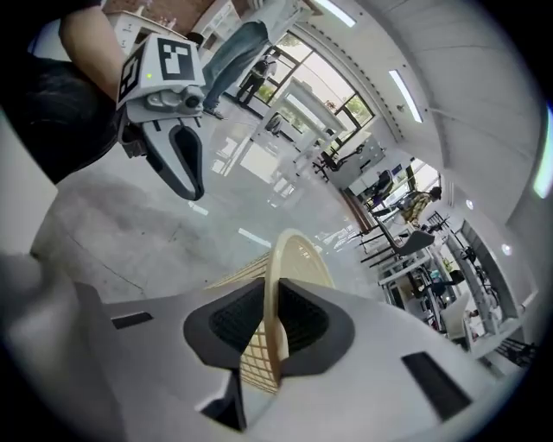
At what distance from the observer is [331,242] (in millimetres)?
1045

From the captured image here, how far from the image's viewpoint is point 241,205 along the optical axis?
60.7 cm

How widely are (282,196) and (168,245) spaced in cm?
78.2

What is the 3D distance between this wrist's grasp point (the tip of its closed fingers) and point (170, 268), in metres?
0.325

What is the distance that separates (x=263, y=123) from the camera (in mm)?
1259

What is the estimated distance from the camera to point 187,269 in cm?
30.4

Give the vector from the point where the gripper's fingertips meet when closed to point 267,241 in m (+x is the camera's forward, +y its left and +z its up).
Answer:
(0.468, 0.022, -0.062)

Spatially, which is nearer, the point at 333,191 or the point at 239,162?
the point at 239,162

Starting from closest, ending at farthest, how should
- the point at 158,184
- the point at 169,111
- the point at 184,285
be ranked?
the point at 169,111, the point at 184,285, the point at 158,184

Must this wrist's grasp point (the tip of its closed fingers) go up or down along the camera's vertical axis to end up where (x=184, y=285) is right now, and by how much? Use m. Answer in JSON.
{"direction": "down", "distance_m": 0.128}

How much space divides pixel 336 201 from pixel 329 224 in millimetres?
1298

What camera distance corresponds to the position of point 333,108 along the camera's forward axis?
1282 millimetres

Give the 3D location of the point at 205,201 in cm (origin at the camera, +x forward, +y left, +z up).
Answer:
(48.4, 27.3, 5.6)

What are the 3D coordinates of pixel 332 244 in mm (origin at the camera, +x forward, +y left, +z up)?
(1026, -489, -244)

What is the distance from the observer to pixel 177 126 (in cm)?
11.8

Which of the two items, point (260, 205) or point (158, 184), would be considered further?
point (260, 205)

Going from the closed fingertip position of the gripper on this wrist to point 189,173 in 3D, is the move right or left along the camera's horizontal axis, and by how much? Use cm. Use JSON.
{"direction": "left", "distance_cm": 9.3}

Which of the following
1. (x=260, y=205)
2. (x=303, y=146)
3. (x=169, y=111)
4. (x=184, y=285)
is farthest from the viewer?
(x=303, y=146)

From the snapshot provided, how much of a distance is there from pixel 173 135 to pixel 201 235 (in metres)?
0.344

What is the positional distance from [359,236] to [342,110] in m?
3.763

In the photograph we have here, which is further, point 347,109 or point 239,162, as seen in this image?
point 347,109

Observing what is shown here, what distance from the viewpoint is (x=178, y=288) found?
26.1cm

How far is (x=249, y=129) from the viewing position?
1.649 metres

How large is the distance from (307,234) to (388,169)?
16.885ft

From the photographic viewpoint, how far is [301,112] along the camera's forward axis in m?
1.180

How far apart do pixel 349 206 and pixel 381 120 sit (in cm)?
300.6

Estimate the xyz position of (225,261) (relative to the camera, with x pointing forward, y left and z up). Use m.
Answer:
(0.395, 0.157, -0.147)
